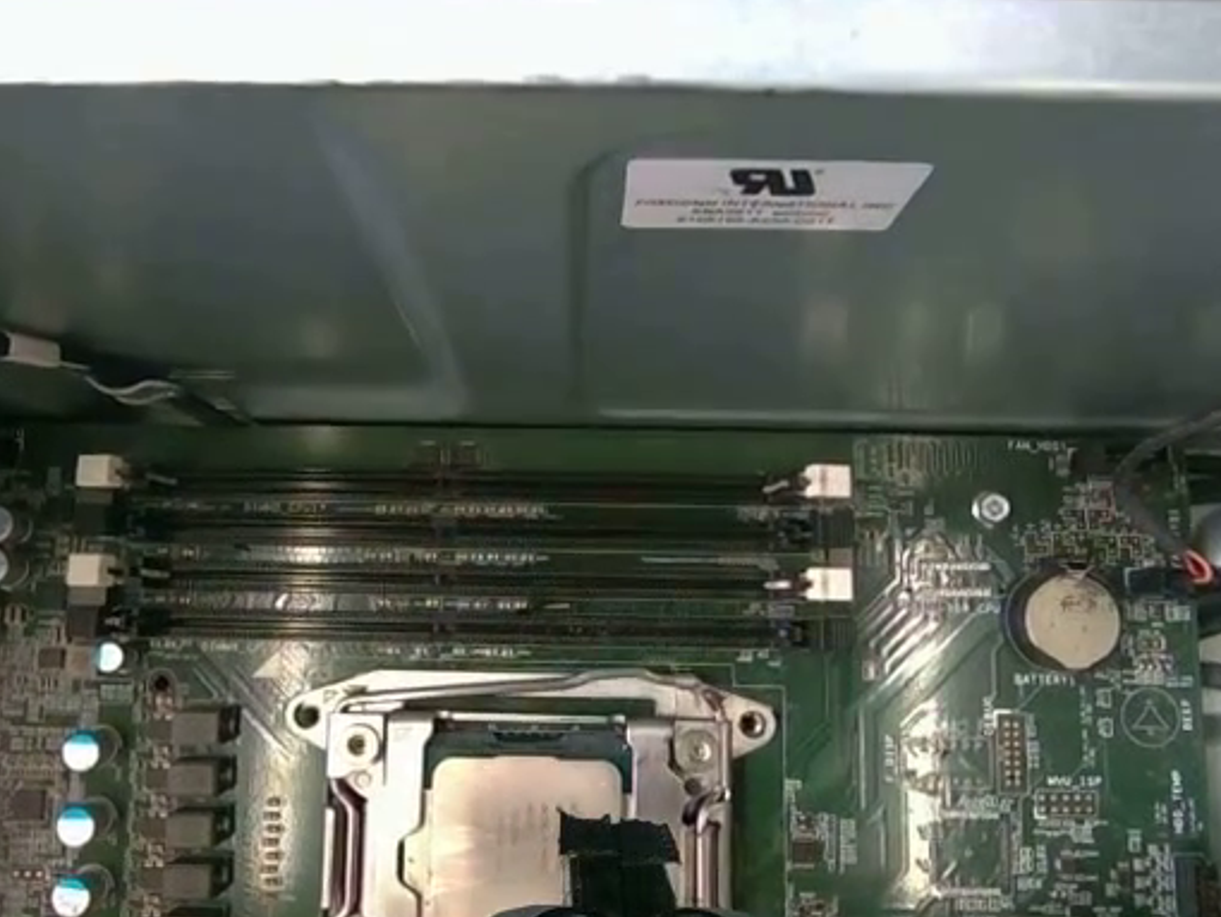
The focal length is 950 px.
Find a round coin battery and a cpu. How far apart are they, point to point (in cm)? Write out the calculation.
Round coin battery: at (1059, 618), depth ≈ 19.8 cm
Cpu: at (489, 834), depth ≈ 19.2 cm
Gap in the image plane ≈ 12.7 cm
Depth gap = 19.8 - 19.2 = 0.6 cm
Total distance = √(gap in the image plane² + depth gap²) = √(12.7² + 0.6²) = 12.7 cm
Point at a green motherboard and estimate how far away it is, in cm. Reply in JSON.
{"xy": [920, 702], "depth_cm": 20.2}
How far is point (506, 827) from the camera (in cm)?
19.3
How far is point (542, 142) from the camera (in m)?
0.089
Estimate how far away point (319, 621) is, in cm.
20.5
